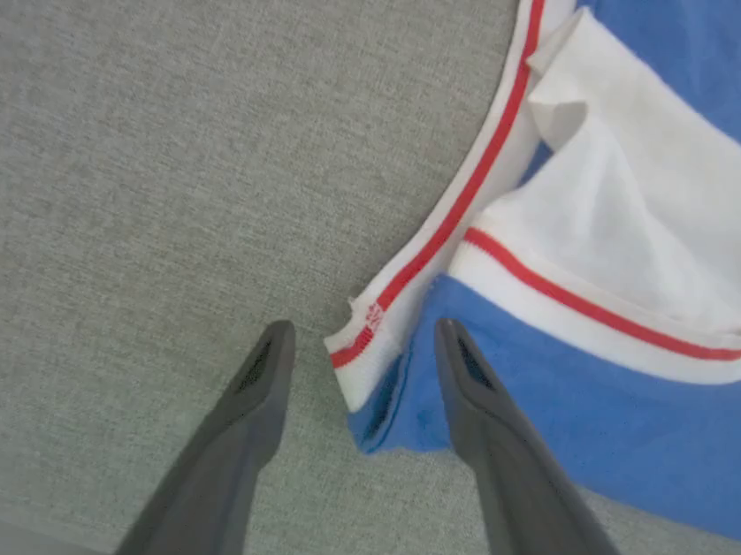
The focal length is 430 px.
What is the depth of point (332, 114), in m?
0.130
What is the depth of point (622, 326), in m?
0.129
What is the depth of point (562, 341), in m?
0.127
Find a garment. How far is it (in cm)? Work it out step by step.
Location: (659, 284)
Edge pixels: (614, 497), (709, 123)
Apparent span = √((709 - 614)² + (497 - 123)²) = 386 px
Actual span ≈ 12.6 cm
Distance from the camera = focal length × actual span / apparent span = 430 × 12.6 / 386 = 14.0 cm
